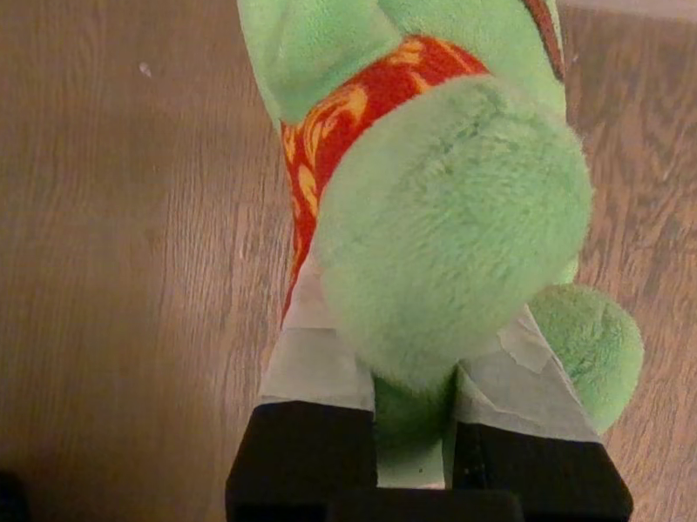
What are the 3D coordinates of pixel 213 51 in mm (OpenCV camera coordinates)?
(-127, -198, 526)

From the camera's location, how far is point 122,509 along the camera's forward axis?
588 mm

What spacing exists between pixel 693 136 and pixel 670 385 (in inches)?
10.18

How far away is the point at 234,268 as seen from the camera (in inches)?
21.89

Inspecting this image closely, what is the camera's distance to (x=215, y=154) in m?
0.540

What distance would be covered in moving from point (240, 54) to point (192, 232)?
0.177 m

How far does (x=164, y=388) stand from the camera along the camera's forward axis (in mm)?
571

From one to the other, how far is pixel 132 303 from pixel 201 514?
23.5cm

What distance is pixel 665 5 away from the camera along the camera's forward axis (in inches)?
20.21

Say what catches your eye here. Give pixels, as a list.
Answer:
- green frog (446,193)

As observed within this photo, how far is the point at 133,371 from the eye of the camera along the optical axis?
56.8 centimetres

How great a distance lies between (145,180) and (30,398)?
25.3cm

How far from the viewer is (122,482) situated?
584mm

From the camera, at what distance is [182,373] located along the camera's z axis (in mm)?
570

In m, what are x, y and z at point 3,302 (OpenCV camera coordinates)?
(-0.342, 0.041, 0.554)
